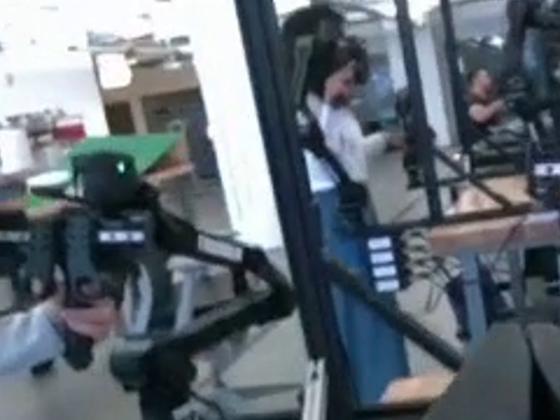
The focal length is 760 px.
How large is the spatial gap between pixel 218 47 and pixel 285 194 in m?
3.857

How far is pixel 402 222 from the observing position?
2233 millimetres

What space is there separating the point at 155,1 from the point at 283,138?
4904 millimetres

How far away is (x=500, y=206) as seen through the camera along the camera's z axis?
2175 mm

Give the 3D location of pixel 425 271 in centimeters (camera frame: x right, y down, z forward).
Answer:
(44.1, 18.7, 222.6)

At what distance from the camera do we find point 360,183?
232.2cm

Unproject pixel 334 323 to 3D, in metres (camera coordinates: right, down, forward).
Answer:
(0.068, 0.137, 0.908)

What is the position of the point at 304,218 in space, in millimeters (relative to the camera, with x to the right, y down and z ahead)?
(32, 10, 896)

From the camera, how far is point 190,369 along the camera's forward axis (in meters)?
1.019

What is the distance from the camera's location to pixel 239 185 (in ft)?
15.225

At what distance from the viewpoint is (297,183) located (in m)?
0.897

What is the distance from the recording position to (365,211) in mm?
2304

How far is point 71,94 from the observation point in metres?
5.603

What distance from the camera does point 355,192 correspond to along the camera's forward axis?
2301 mm
